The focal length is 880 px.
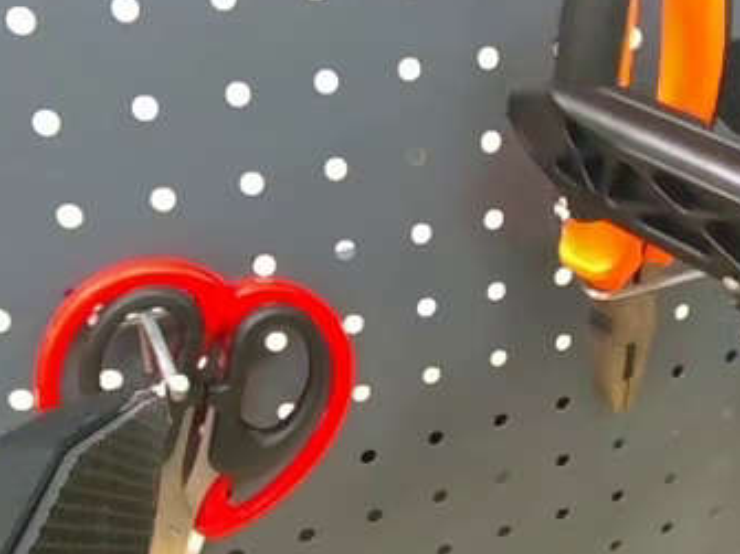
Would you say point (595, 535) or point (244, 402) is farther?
point (595, 535)

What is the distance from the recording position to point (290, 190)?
0.238 metres

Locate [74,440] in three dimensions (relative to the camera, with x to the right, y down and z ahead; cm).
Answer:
(-2.7, 1.5, 8.1)

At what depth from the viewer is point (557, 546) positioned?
1.053 ft

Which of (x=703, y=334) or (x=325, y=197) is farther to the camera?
(x=703, y=334)

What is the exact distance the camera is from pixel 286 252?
24.3 cm

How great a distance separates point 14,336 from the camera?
229mm

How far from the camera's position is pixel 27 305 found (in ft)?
0.745

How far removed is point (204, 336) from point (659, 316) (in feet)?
0.517

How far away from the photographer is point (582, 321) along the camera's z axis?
0.285m

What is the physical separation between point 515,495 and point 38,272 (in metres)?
0.176

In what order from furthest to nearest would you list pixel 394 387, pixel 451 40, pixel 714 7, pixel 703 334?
1. pixel 703 334
2. pixel 394 387
3. pixel 451 40
4. pixel 714 7

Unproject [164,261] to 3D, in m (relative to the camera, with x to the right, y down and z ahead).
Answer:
(-0.052, -0.004, 0.227)

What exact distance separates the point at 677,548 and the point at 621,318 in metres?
0.137

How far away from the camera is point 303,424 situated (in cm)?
25.4

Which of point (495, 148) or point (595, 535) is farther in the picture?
point (595, 535)

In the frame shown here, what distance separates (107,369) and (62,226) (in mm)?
39

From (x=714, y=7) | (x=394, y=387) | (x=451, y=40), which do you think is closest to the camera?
(x=714, y=7)

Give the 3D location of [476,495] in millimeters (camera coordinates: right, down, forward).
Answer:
(37, 76, 298)

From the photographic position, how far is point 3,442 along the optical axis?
0.082m

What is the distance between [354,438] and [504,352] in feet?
0.182

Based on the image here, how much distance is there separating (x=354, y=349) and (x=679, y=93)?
0.115m

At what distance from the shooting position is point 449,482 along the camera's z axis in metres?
0.292
